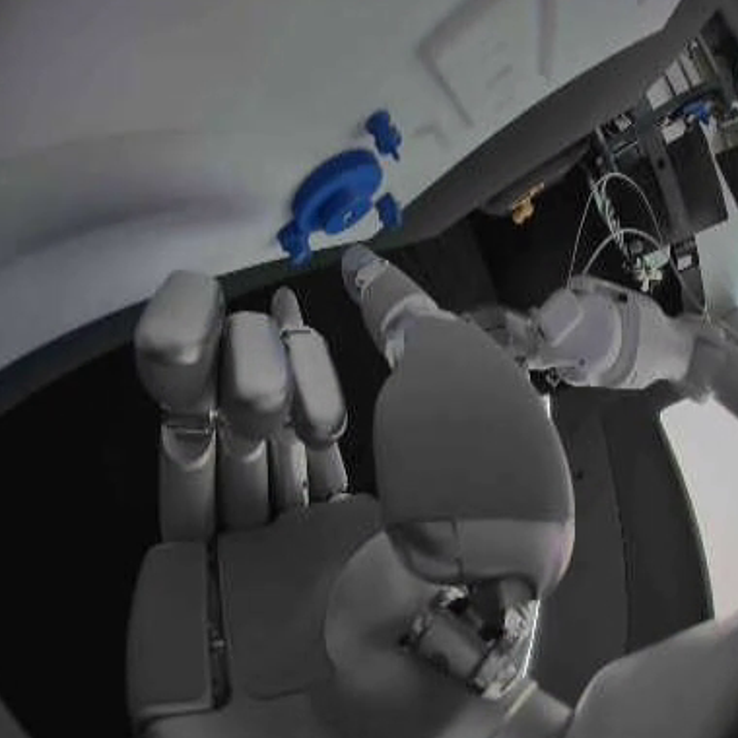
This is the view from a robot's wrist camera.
Q: What's the depth of the point at (204,162) in this frame in millimetres?
A: Approximately 74 millimetres.
Q: hey which is further back, the gear at (340,195) or the point at (235,167)
A: The gear at (340,195), by depth.
Q: Is the point at (214,136) nearer than 30 millimetres to the camera or not?
A: no
Q: Using depth, how far is the gear at (340,195) from the point at (579,459) in millimetres?
A: I get 2534 millimetres.
Q: Depth difference? the point at (208,235) vs. the point at (146,173). In millimetres, please.
A: That's about 57 millimetres.
